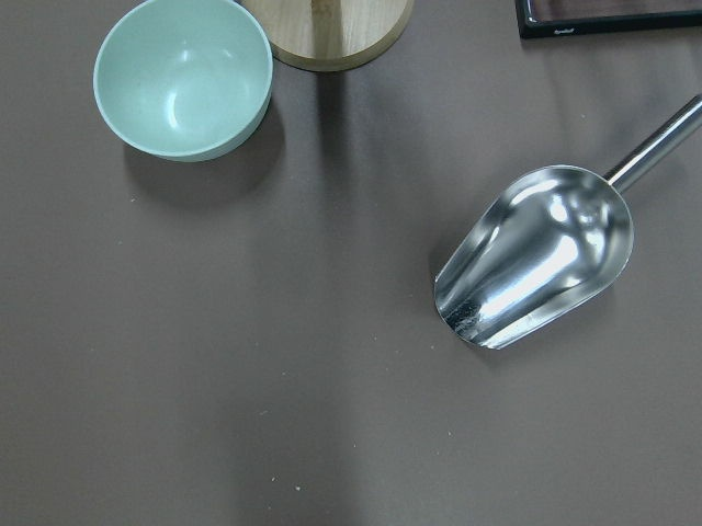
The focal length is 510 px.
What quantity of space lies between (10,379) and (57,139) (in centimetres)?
20.0

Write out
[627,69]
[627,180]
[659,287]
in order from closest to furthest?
[627,180] → [659,287] → [627,69]

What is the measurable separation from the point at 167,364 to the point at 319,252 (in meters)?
0.146

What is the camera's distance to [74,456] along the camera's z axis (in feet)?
1.248

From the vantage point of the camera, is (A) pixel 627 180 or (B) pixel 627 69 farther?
(B) pixel 627 69

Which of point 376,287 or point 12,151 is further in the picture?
point 12,151

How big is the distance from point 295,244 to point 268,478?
17.7cm

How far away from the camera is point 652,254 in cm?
39.1

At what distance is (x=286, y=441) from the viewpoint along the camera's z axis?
1.238 ft

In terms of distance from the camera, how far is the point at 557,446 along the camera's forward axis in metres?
0.369

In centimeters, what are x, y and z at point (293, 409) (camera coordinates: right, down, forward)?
(-4.4, 11.1, 38.1)

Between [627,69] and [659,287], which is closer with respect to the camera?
[659,287]

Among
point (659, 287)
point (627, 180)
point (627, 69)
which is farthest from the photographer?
point (627, 69)

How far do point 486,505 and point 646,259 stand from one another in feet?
0.728

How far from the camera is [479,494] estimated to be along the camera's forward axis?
1.198ft

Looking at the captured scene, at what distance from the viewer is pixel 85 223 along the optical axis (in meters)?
0.415

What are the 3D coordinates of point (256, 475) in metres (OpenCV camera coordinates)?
(-0.071, 0.158, 0.374)

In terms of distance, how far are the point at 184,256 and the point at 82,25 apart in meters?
0.235

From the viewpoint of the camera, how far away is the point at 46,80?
440mm

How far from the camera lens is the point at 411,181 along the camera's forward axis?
16.11 inches

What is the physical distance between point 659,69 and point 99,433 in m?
0.532

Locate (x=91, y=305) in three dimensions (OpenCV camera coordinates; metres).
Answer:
(-0.207, 0.035, 0.402)

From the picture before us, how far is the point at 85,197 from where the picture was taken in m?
0.419
